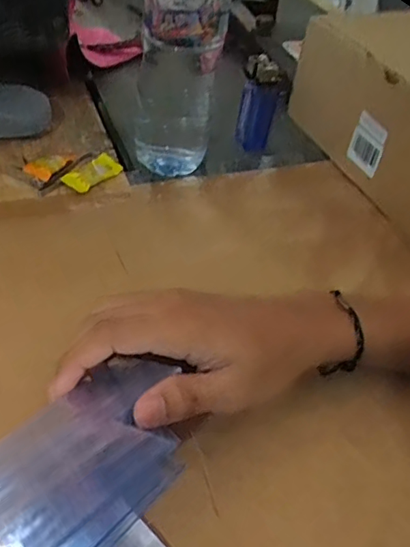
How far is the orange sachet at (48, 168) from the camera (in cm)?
46.3
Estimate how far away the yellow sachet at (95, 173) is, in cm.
46.3
